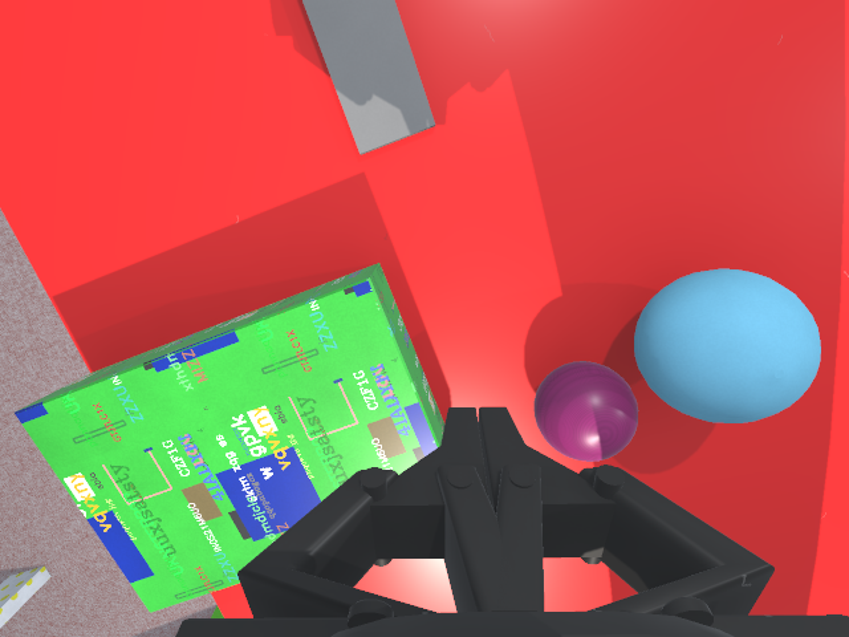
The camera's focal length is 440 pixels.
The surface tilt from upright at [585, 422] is 67 deg.
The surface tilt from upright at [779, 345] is 70 deg.
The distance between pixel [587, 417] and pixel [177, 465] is 6.0 inches.
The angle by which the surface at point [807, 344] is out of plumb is 62 deg.
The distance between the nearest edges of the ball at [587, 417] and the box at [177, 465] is 1.5 inches.
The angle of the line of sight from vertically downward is 15 deg.
